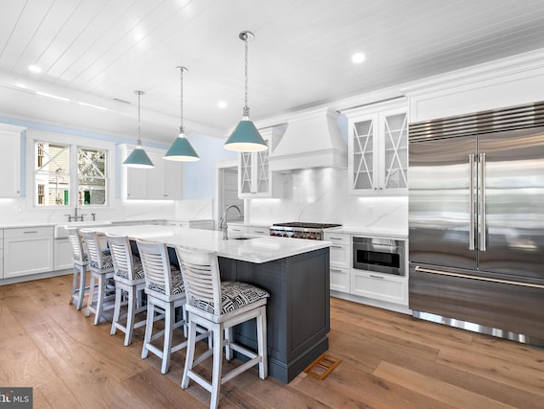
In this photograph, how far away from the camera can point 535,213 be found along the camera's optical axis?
8.66ft

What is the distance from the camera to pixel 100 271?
314 cm

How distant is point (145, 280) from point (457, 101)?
3.40 meters

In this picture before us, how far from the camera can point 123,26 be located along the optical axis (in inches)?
101

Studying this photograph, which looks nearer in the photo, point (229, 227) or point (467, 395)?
point (467, 395)

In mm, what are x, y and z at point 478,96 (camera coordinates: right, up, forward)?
(1989, 1041, 2918)

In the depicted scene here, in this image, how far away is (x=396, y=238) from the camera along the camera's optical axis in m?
3.44

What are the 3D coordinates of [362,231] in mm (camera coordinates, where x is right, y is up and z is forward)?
(1177, -346, 3928)

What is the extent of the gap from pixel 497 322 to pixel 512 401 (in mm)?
1039

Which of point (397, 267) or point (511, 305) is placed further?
point (397, 267)

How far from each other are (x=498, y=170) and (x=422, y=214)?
2.53ft

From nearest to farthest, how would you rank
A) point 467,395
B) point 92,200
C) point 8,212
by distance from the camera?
point 467,395 < point 8,212 < point 92,200

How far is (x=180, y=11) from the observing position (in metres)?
2.36

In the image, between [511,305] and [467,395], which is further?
[511,305]

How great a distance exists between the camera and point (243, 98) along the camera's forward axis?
430cm

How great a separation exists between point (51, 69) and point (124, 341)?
299 centimetres

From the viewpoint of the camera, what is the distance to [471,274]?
9.63ft

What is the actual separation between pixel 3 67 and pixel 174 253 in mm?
2751

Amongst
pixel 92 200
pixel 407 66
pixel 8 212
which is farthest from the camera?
pixel 92 200

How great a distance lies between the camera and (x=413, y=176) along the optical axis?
130 inches

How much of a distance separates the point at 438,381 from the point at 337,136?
306 cm

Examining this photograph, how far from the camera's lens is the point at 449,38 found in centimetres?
272

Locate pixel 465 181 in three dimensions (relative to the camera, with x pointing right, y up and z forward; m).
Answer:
(1.90, 0.23, 2.98)
